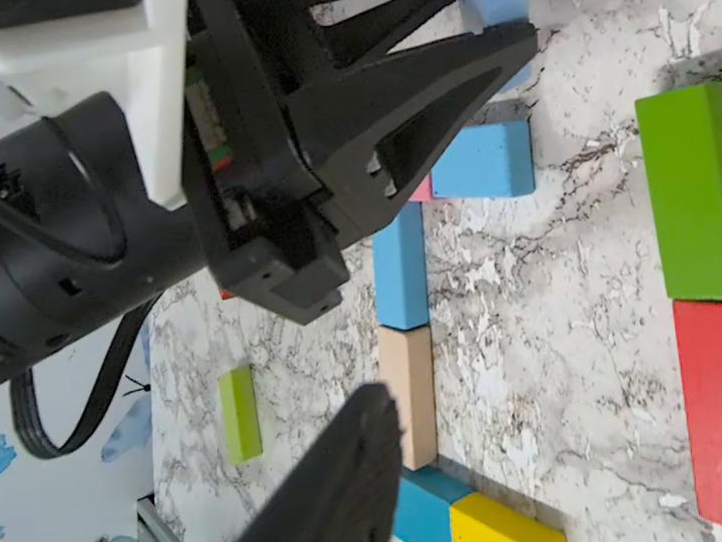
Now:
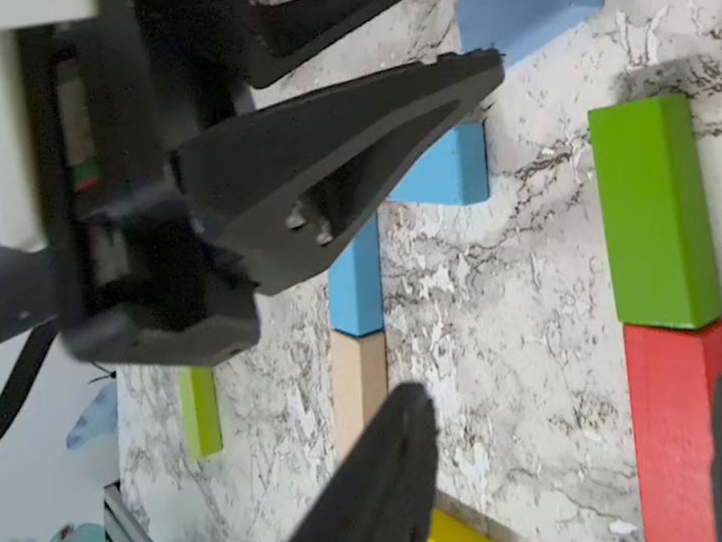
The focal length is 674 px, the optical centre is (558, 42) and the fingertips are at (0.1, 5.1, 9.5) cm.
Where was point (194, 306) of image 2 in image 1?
[307, 246]
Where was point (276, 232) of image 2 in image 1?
[359, 176]
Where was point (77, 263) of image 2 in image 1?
[215, 210]
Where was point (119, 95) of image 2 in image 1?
[238, 81]
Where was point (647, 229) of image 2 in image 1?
[694, 208]
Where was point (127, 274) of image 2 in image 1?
[255, 219]
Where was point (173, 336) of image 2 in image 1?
[294, 272]
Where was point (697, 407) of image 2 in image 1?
out of view
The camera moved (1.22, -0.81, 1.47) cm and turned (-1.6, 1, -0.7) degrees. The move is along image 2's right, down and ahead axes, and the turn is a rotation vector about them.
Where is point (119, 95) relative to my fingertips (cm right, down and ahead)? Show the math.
Match in image 1: (238, 81)
Lens distortion: small
Corrected for the turn = (238, 81) rotated by (1.6, -1, 0.7) degrees = (223, 58)
Disparity in x = 223 - 119 = 104 px
Pixels from centre = 223 - 558 = -335 px
Depth = (focal length * move right - pixels from centre * move ahead) / disparity = (674 * 1.22 - (-335) * 1.47) / 104 = (822.28 - (-492.45)) / 104 = 1314.73 / 104 = 12.6 cm
Right of the camera = (x - centre x) * depth / focal length = (119 - 558) * 12.6 / 674 = -8.2 cm
Down from the camera = (y - centre y) * depth / focal length = (95 - 42) * 12.6 / 674 = 1.0 cm
Offset = (right, down, depth) - fingertips = (-8.2, 1.0, 12.6) - (0.1, 5.1, 9.5) = (-8.3, -4.1, 3.1) cm
If I closed now, would that point be between the fingertips? no
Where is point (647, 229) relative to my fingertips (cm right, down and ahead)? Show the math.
Match in image 1: (694, 208)
Lens distortion: small
Corrected for the turn = (694, 208) rotated by (1.6, -1, 0.7) degrees = (679, 189)
Disparity in y = 189 - 229 = -40 px
Pixels from centre = 189 - 42 = 147 px
Depth = (focal length * move down - pixels from centre * move ahead) / disparity = (674 * (-0.81) - 147 * 1.47) / (-40) = (-545.94 - 216.09) / (-40) = -762.03 / (-40) = 19.1 cm
Right of the camera: about 2.5 cm
Down from the camera: about 5.0 cm
Offset = (right, down, depth) - fingertips = (2.5, 5.0, 19.1) - (0.1, 5.1, 9.5) = (2.4, -0.1, 9.6) cm
If I closed now, would that point be between the fingertips? no
